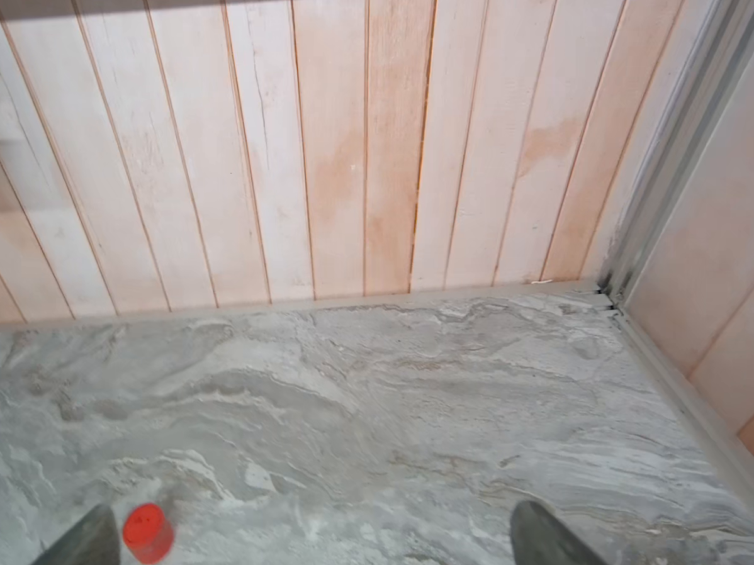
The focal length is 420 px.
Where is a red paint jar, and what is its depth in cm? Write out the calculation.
Pixel: (149, 533)
Opposite edges: (133, 510), (164, 557)
Apparent span = sqrt((164 - 133)^2 + (557 - 510)^2) = 56 px
True span: about 4.5 cm
Distance = focal length * true span / apparent span = 420 * 4.5 / 56 = 33.8 cm
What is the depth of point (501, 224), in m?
0.517
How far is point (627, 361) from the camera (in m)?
0.473
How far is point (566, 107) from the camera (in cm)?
43.5
